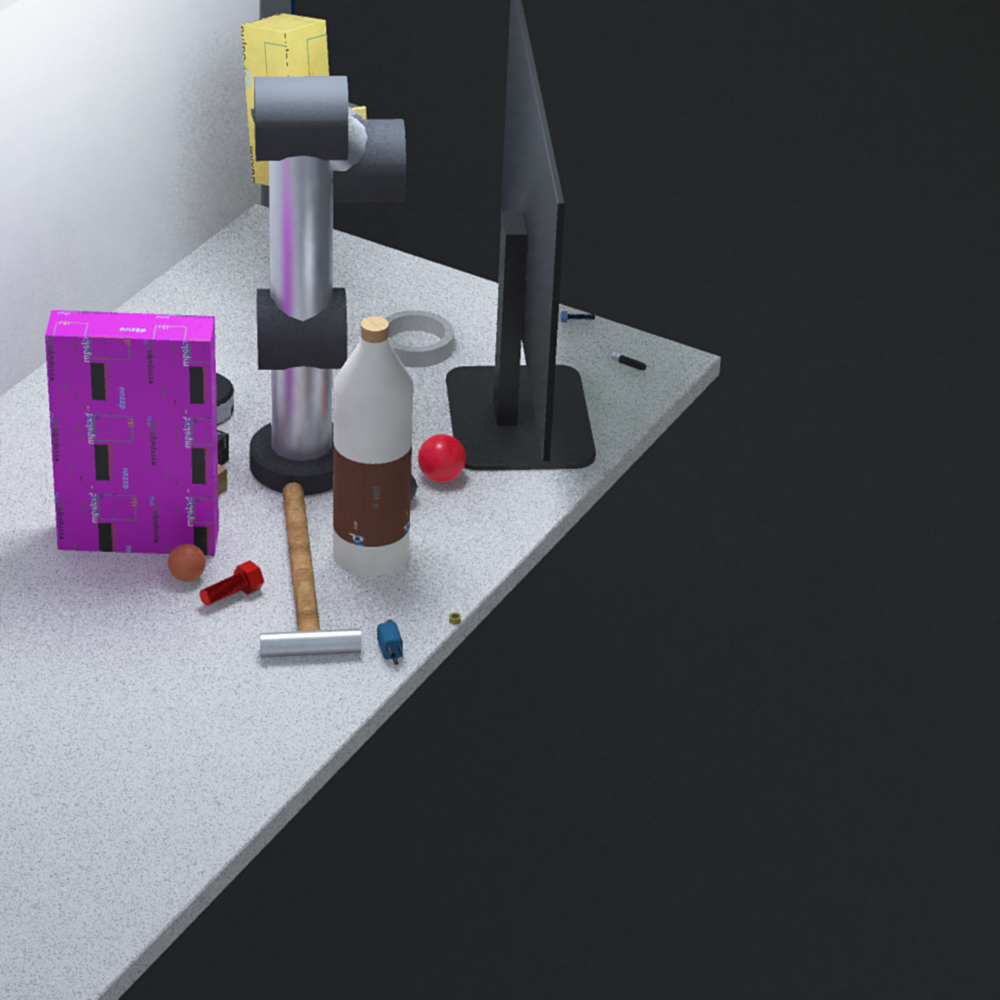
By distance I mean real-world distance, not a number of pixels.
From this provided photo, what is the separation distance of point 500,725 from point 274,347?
1186 millimetres

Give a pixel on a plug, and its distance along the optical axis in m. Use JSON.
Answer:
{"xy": [390, 641], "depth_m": 3.250}

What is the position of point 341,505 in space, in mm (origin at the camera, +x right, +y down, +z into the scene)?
(-179, 6, 3351)

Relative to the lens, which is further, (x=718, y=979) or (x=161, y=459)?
(x=718, y=979)

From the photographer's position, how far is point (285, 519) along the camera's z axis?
344.8 cm

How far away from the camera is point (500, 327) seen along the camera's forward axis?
356.0 centimetres

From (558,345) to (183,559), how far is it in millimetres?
686

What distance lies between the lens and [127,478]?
10.975 feet

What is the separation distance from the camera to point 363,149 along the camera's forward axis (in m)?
3.337

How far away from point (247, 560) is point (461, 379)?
44.8cm

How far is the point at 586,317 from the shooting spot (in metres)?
3.844

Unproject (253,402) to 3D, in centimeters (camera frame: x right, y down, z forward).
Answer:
(-30.5, -12.0, 366.9)

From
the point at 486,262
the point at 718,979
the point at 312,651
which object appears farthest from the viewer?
the point at 486,262

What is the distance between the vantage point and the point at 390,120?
3369 mm

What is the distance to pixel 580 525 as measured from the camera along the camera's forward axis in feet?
15.955

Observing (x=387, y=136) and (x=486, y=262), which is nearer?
(x=387, y=136)

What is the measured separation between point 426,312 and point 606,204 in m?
1.968

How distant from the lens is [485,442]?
359.9 centimetres

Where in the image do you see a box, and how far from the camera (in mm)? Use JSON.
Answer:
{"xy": [133, 431], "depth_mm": 3308}
